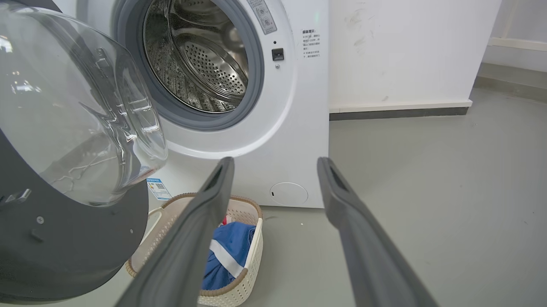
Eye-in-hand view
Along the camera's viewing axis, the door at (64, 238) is 19.7 cm out.
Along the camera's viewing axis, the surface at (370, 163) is 81.3 cm out.
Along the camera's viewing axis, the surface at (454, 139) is 84.4 cm out.
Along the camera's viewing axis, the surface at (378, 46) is 87.5 cm out.
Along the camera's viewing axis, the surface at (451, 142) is 83.2 cm out.
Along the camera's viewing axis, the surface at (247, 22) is 38.6 cm out.
